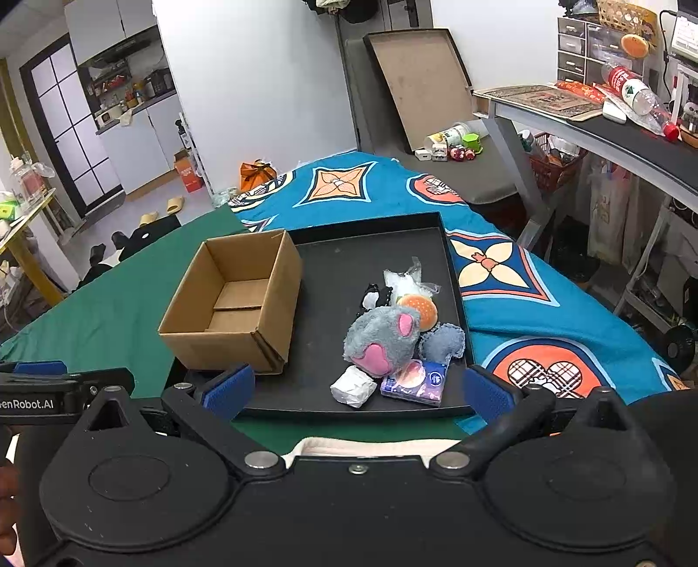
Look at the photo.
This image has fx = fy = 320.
Input: Distance of pixel column 584, row 183 from camera < 300 millimetres?
Output: no
Input: If I'm looking through this camera, how far away is pixel column 354, row 154 in millimetres? Roughly is fine. Spell it out.
Output: eight hundred sixty millimetres
Input: Distance from pixel column 120, row 338 to pixel column 94, row 335 in millimetres? Roughly is fine. Spell it out.
Output: one hundred thirteen millimetres
Input: What's the camera depth reading for pixel column 456, row 248 in millimetres? Roughly is fine. Spell it out.
Output: five hundred thirteen millimetres
Input: need distance pixel column 133, row 141 to pixel column 354, row 154
(Unit: millimetres) Roughly is fine. Spell it out.
Output: two thousand three hundred fifty-eight millimetres
